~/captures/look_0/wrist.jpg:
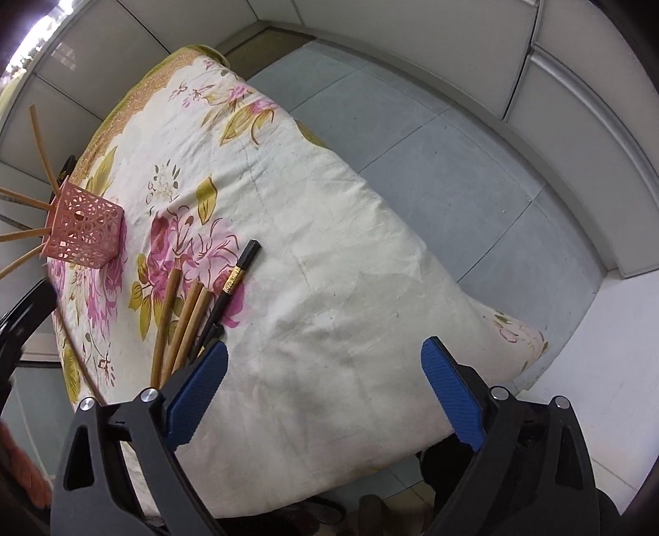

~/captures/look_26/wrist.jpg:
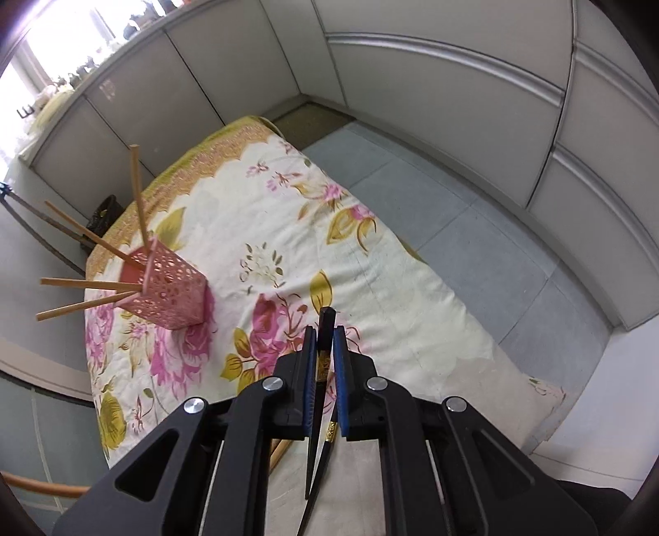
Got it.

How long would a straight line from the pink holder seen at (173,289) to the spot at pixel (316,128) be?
97.3 cm
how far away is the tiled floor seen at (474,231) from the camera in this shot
57.0 cm
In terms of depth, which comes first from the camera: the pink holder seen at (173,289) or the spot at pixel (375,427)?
the spot at pixel (375,427)
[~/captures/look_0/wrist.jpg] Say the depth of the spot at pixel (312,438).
13.9 cm
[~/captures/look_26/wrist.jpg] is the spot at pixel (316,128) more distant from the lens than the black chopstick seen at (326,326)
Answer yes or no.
yes
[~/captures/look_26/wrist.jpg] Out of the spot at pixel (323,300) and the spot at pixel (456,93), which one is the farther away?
the spot at pixel (456,93)
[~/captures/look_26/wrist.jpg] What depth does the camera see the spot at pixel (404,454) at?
4.9 cm
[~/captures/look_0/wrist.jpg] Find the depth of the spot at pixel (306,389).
14.6 cm
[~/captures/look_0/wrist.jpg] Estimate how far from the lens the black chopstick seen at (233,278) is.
17.0 cm
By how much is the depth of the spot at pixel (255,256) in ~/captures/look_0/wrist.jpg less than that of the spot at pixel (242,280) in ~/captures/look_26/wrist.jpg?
12.8 cm
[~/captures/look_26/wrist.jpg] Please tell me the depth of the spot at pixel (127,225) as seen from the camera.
46.0 cm
